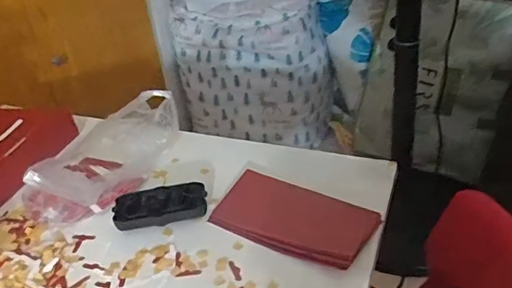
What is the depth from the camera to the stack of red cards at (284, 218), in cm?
54.7
